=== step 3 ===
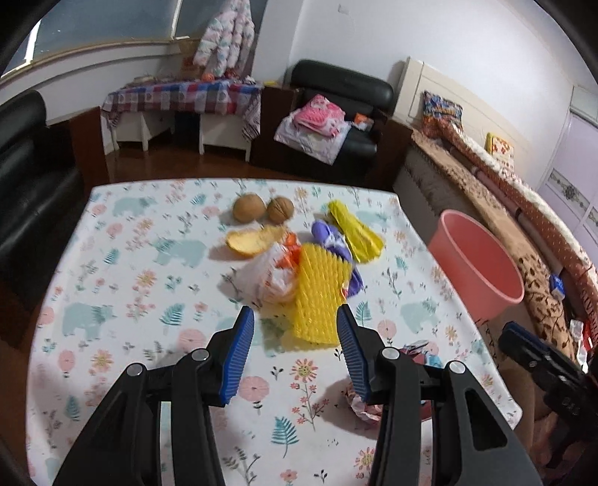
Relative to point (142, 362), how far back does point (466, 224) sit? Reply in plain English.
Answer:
Relative to point (142, 362), point (466, 224) is further back by 24.7 centimetres.
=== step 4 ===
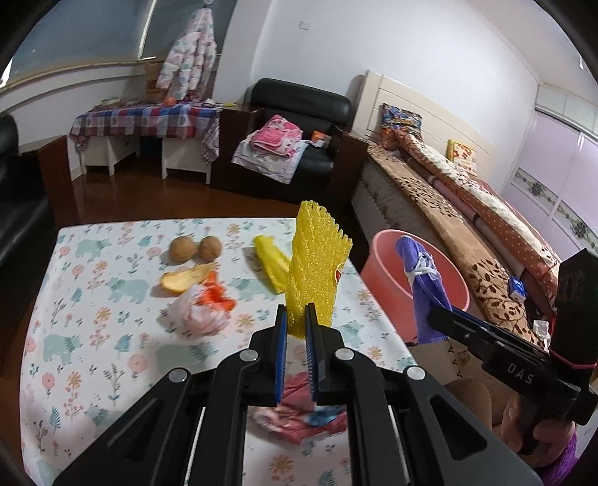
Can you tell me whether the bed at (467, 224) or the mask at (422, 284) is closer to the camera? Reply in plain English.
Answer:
In the comparison between the bed at (467, 224) and the mask at (422, 284), the closer to the camera is the mask.
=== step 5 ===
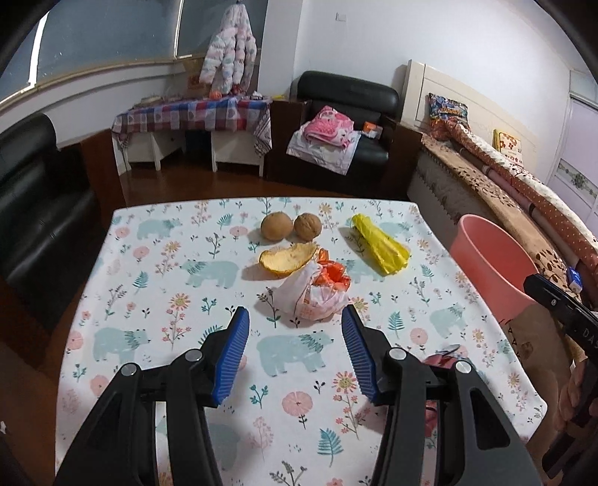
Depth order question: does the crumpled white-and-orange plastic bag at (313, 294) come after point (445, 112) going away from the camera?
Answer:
no
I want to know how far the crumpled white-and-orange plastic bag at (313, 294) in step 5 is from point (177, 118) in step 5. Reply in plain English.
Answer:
The crumpled white-and-orange plastic bag at (313, 294) in step 5 and point (177, 118) in step 5 are 160.4 centimetres apart.
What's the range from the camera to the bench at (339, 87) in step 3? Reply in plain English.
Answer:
Relative to the camera, the bench at (339, 87) in step 3 sits at a depth of 136.8 centimetres.
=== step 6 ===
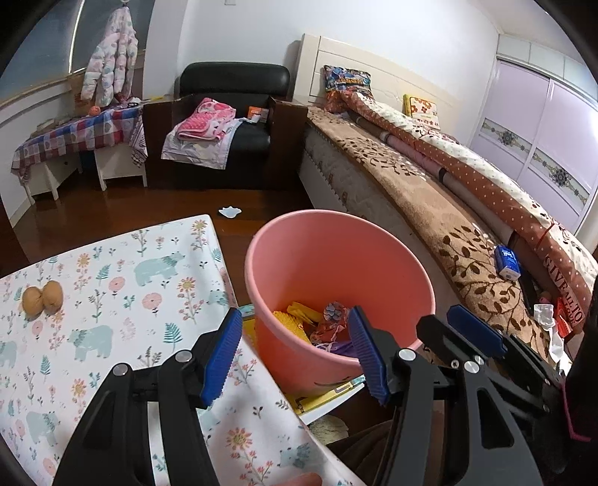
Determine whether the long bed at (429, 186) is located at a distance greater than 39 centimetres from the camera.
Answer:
yes
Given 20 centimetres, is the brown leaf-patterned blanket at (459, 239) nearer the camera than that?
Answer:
no
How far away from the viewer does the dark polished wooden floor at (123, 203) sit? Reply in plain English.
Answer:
The z-distance from the camera to the dark polished wooden floor at (123, 203) is 105.3 centimetres.
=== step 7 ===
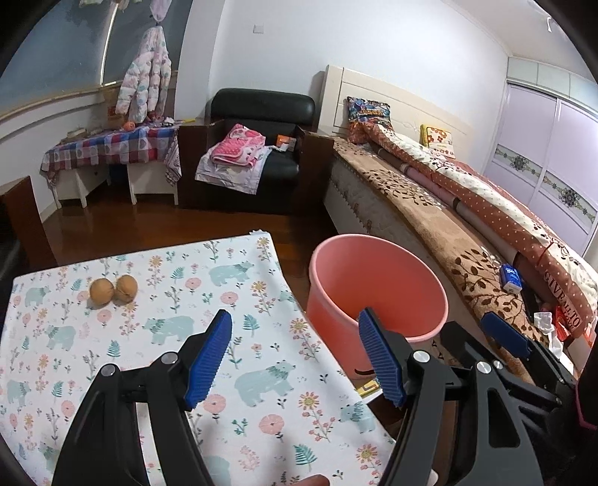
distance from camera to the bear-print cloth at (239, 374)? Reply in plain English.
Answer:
Along the camera's viewing axis, the bear-print cloth at (239, 374) is 21.1 centimetres out.
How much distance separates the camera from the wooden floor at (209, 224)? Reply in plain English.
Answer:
Looking through the camera, the wooden floor at (209, 224) is about 126.5 centimetres away.
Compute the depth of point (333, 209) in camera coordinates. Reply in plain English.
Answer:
Judging by eye, point (333, 209) is 129.2 centimetres from the camera.
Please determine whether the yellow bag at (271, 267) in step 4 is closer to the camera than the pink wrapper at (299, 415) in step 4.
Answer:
no
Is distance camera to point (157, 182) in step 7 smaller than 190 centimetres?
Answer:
yes
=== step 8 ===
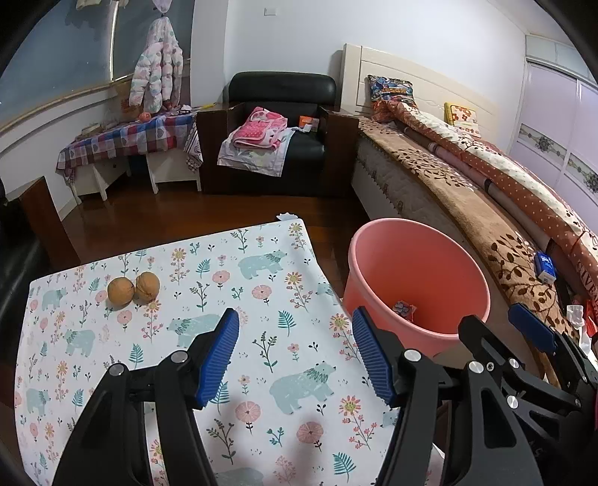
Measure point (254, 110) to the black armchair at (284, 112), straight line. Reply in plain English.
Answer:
Point (254, 110) and the black armchair at (284, 112) are 22.1 centimetres apart.
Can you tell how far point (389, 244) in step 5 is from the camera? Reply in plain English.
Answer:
Measured from the camera, point (389, 244) in step 5 is 27.3 centimetres away.
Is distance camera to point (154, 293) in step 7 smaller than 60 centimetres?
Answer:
yes
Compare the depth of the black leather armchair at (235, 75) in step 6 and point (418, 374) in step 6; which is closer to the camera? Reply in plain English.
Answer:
Of the black leather armchair at (235, 75) in step 6 and point (418, 374) in step 6, the shallower in depth is point (418, 374) in step 6.
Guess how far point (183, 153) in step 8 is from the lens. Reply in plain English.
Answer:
The range from the camera to point (183, 153) in step 8 is 120.3 centimetres.
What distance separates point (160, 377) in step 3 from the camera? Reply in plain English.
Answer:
The camera sees point (160, 377) in step 3 at a depth of 6.5 centimetres.
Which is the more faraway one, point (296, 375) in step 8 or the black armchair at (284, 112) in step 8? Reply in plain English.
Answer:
Comparing point (296, 375) in step 8 with the black armchair at (284, 112) in step 8, the object at greater depth is the black armchair at (284, 112) in step 8.
